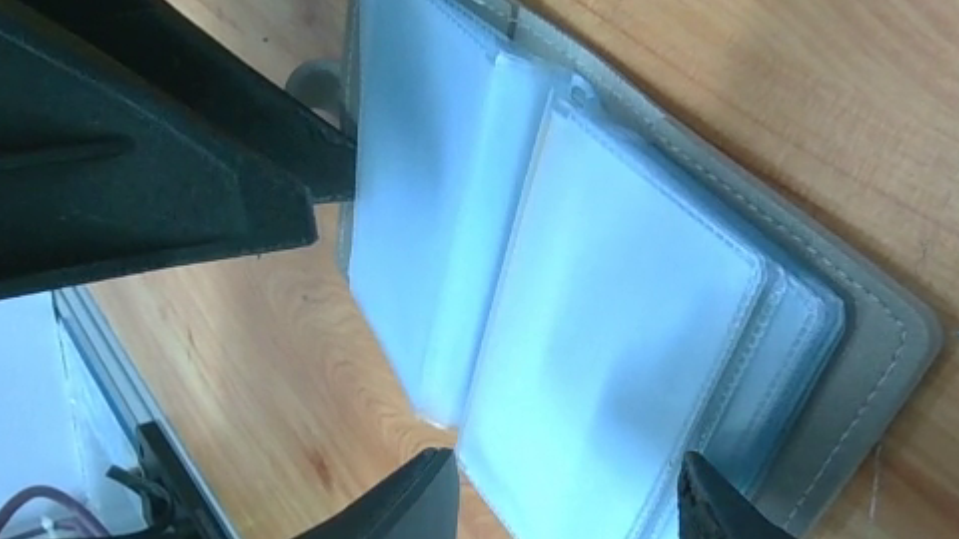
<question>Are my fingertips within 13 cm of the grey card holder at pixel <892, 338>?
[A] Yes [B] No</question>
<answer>[A] Yes</answer>
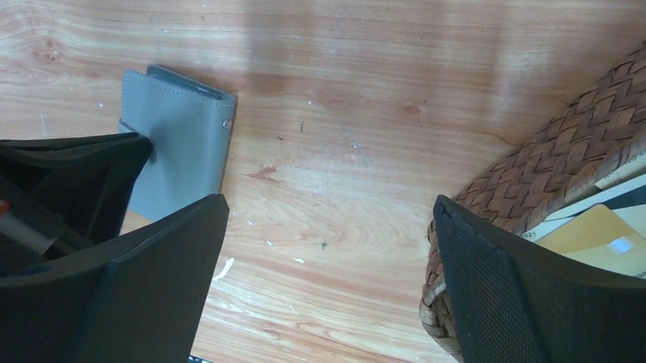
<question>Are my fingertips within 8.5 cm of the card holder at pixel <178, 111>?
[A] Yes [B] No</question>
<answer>[B] No</answer>
